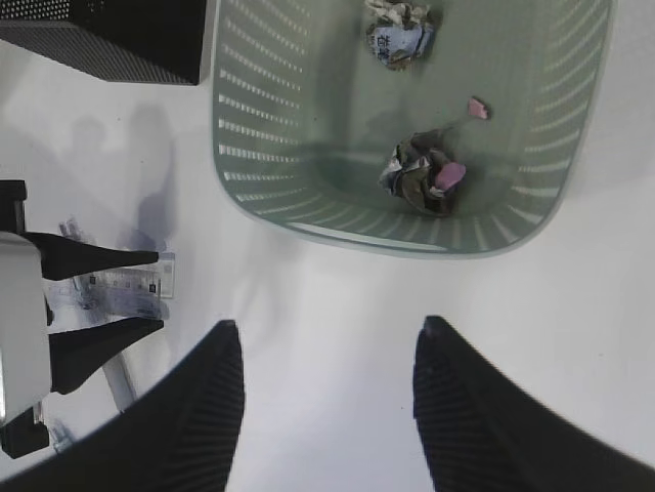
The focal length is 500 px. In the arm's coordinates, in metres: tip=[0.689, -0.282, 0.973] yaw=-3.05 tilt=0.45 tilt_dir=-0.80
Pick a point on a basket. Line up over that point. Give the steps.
Basket: at (312, 115)
Going straight down, the gripper lands at: (407, 245)
Gap right in the picture ~ -0.057 m
Gap up in the picture ~ 0.077 m
Picture right, in the arm's axes = (cos(yaw), sin(yaw)) = (cos(-3.05), sin(-3.05)) = (-0.996, -0.091)
Picture up, in the arm's axes = (-sin(yaw), cos(yaw)) = (0.091, -0.996)
Move = gap right * picture right + gap up * picture up = -0.057 * (-0.996, -0.091) + 0.077 * (0.091, -0.996) = (0.064, -0.072) m
New position = tip + move = (0.689, -0.282) + (0.064, -0.072) = (0.753, -0.354) m
Distance to move = sqrt(0.064**2 + (-0.072)**2) = 0.096 m
Lined up already (within 0.02 m)? 0.096 >= 0.02, so no
